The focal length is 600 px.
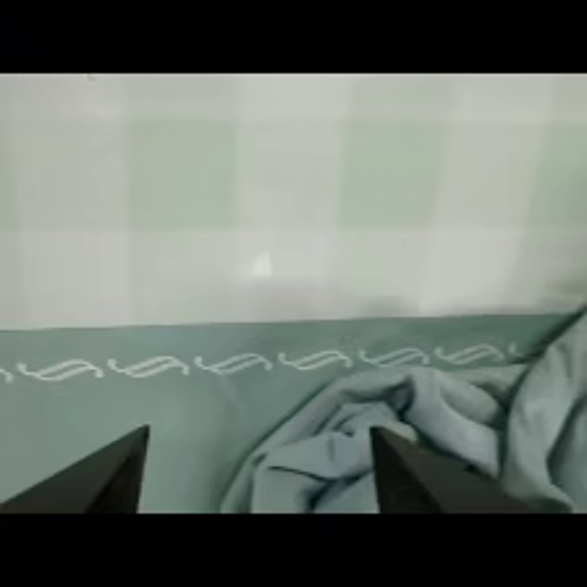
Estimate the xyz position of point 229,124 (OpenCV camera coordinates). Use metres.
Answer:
(-0.010, -0.080, 0.238)

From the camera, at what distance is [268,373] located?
0.29 meters

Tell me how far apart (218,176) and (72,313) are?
0.09m

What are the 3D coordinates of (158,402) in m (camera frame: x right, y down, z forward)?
(-0.045, 0.036, 0.282)

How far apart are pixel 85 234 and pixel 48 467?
4.55 inches

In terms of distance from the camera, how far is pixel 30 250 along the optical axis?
9.72 inches

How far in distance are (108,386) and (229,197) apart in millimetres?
102

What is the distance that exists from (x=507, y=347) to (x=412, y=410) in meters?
0.07

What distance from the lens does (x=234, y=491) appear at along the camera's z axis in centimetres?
30.5

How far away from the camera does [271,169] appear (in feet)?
0.81

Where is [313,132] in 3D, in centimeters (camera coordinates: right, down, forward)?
(2.4, -7.9, 24.5)

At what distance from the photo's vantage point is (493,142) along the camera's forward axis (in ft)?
0.85

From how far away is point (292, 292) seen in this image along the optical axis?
272mm

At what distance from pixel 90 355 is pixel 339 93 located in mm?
153

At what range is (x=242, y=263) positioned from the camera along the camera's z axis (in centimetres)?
26.3

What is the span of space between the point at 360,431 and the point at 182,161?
0.15 meters

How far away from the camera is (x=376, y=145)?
25.1 cm

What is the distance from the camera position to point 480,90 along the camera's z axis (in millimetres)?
250
